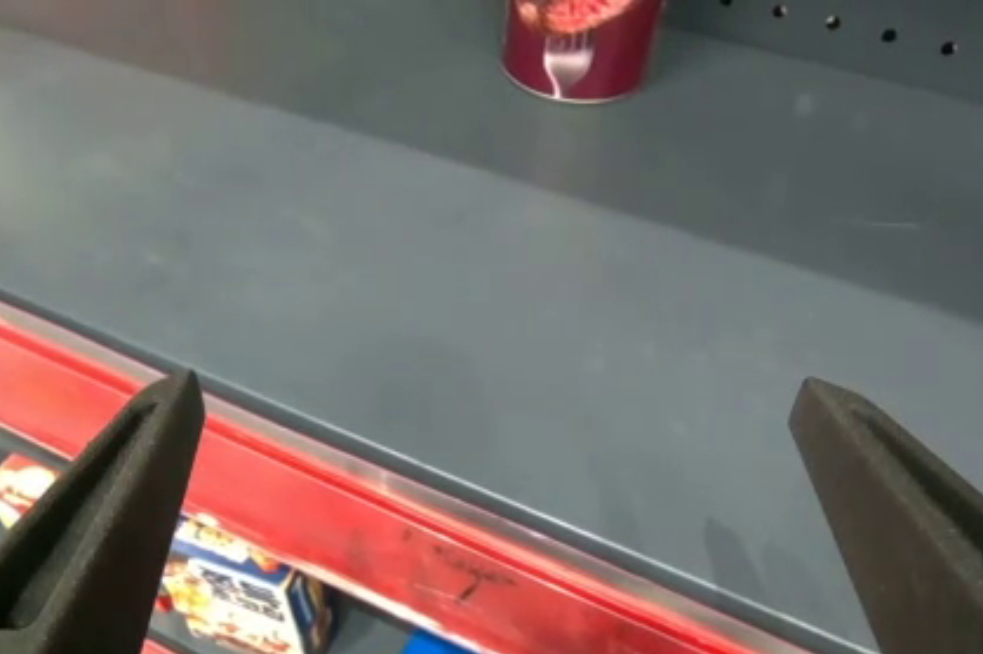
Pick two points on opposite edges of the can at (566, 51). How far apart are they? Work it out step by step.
Actual size: about 6.4 cm
Endpoints: (504, 51), (650, 51)
Size in pixels = 650 - 504 = 146 px
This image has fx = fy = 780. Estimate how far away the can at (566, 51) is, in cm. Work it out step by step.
Depth = focal length * actual size / size in pixels = 780 * 6.4 / 146 = 34.2 cm
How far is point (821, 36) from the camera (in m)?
0.368
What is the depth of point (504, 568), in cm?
21.4
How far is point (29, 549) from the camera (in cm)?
8.7
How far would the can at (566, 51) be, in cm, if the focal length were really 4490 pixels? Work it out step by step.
Depth = focal length * actual size / size in pixels = 4490 * 6.4 / 146 = 196.8 cm
